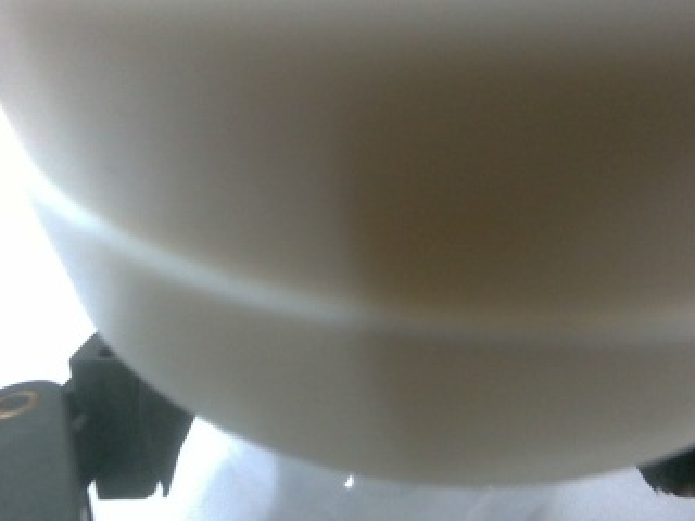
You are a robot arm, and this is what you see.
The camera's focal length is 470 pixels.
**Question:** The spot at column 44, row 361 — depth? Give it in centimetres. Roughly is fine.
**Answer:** I'd estimate 13 cm.

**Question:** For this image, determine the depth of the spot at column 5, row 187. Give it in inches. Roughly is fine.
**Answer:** 8 in.

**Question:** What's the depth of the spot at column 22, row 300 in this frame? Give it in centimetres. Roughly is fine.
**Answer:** Maybe 15 cm.

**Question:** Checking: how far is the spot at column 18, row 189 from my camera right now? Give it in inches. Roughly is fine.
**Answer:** 8 in from the camera.

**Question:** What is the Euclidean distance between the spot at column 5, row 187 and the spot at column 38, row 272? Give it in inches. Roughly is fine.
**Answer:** They're about 2 in apart.

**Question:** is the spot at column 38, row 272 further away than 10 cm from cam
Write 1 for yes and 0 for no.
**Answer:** 1

